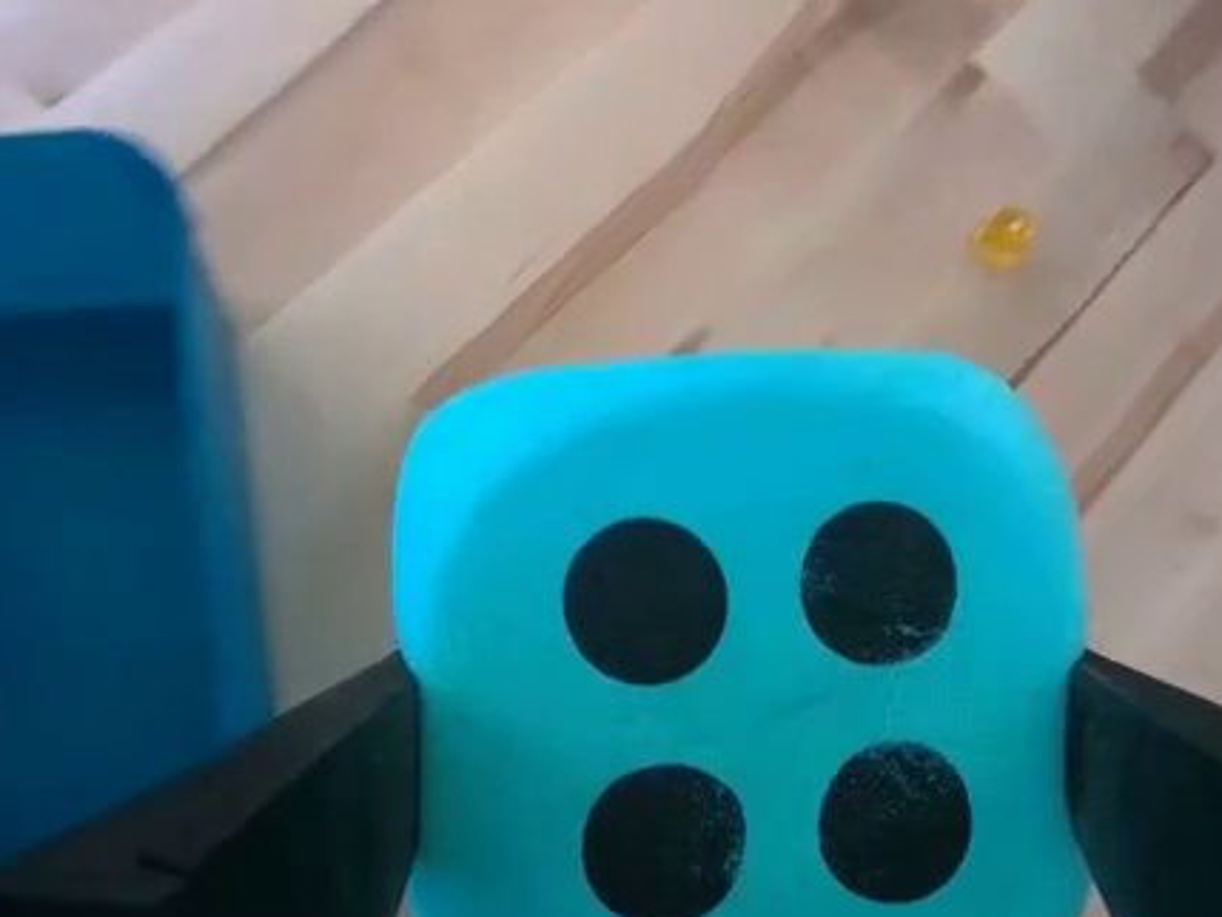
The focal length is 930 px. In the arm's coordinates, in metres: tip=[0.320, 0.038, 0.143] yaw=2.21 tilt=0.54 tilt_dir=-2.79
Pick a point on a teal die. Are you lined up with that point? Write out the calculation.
Teal die: at (742, 582)
Going straight down, the gripper lands at: (748, 681)
Error right in the picture ~ -0.004 m
Error up in the picture ~ 0.011 m
Picture right, in the arm's axes = (cos(yaw), sin(yaw)) = (cos(2.21), sin(2.21)) = (-0.597, 0.803)
Picture up, in the arm's axes = (-sin(yaw), cos(yaw)) = (-0.803, -0.597)
Move = error right * picture right + error up * picture up = -0.004 * (-0.597, 0.803) + 0.011 * (-0.803, -0.597) = (-0.006, -0.010) m
New position = tip + move = (0.320, 0.038) + (-0.006, -0.010) = (0.314, 0.028) m
Length of the move = sqrt((-0.006)**2 + (-0.010)**2) = 0.012 m
Lined up (within 0.02 m)? 0.012 < 0.02, so yes
